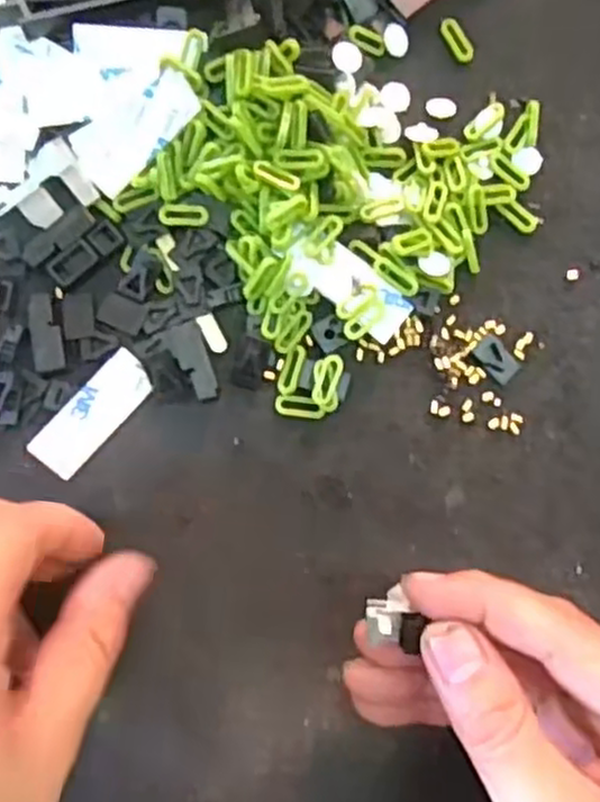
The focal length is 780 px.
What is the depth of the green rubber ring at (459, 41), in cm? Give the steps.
Edges: (443, 19), (470, 63)
Real size ≈ 2.2 cm
Size in pixels = √((470 - 443)² + (63 - 19)²) = 52 px
Distance = focal length × real size / size in pixels = 780 × 2.2 / 52 = 33.0 cm
